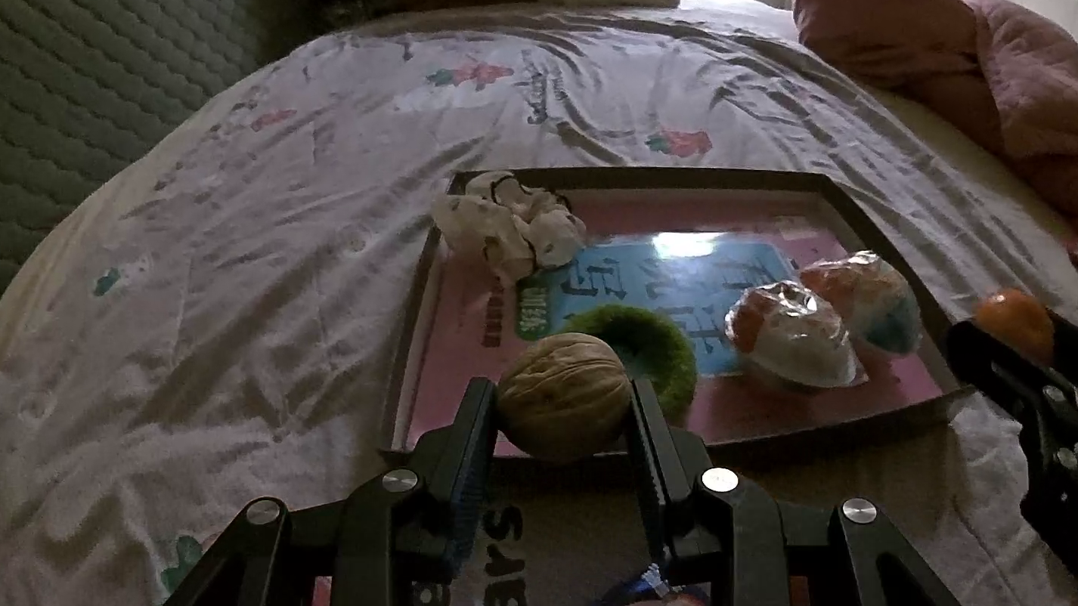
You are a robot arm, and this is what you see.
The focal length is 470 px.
In the real world, how wide is the pale walnut-like ball near (565, 395)?

3.2 cm

From the camera, how far is the pink duvet near (893, 13)?

60.5 cm

